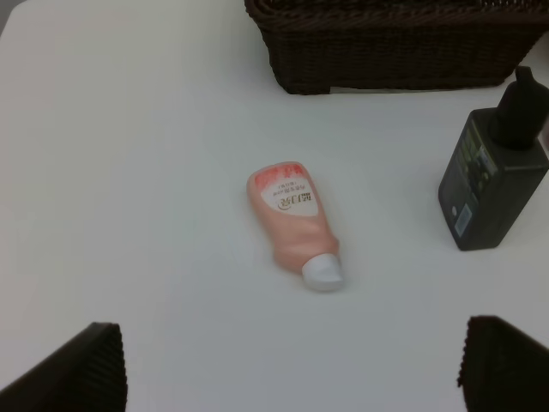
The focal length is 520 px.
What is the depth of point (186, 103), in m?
0.515
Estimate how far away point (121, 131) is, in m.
0.491
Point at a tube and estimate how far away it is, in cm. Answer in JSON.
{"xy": [293, 223], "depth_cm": 40.0}
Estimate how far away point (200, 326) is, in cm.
37.9
